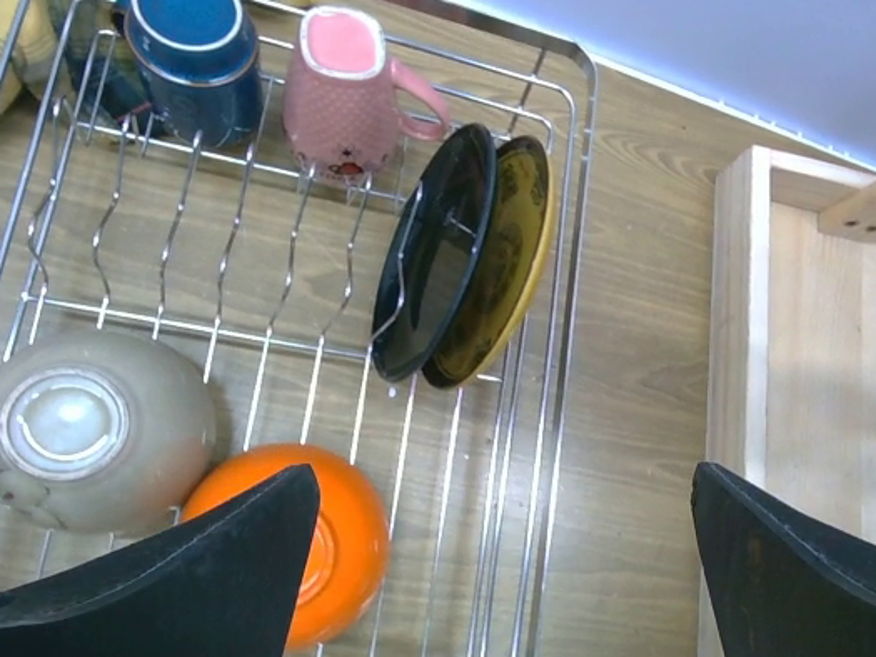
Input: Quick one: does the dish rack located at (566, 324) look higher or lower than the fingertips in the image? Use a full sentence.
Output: The dish rack located at (566, 324) is higher in the image.
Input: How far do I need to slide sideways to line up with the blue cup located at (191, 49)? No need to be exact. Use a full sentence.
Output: In the left-right direction, the blue cup located at (191, 49) is displaced from the claw by 16 cm to the left.
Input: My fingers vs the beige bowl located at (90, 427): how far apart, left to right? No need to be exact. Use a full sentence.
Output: The off-center distance of the beige bowl located at (90, 427) from the gripper centerline is 20 cm to the left.
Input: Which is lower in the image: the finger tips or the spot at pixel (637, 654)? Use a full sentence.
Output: The spot at pixel (637, 654) is lower in the image.
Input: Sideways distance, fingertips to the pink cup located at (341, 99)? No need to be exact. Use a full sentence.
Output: The left-right offset of the pink cup located at (341, 99) with respect to the end effector is 9 cm to the left.
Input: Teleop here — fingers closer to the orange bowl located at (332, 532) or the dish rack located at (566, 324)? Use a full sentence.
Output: Weighing the orange bowl located at (332, 532) against the dish rack located at (566, 324), the one closer to the hand is the orange bowl.
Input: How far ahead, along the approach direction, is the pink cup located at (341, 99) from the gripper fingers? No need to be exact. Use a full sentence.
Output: Projected onto the approach axis, the distance from the fingertips to the pink cup located at (341, 99) comes to 26 cm.
